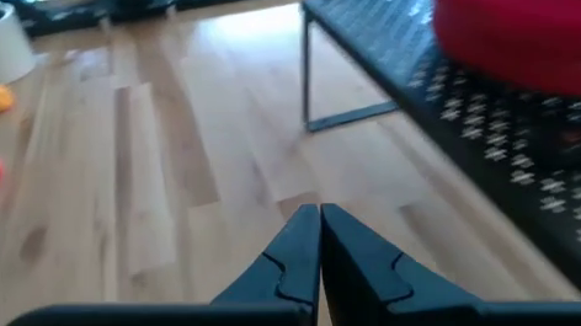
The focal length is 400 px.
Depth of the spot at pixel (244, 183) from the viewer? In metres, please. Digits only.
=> 0.361
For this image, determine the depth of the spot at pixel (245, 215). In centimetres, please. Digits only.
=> 33.3
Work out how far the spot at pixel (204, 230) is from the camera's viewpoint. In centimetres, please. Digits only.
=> 32.4
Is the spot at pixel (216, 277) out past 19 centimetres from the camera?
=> yes
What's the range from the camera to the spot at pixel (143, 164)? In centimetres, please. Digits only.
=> 38.7
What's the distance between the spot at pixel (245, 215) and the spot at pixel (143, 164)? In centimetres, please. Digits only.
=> 12.6
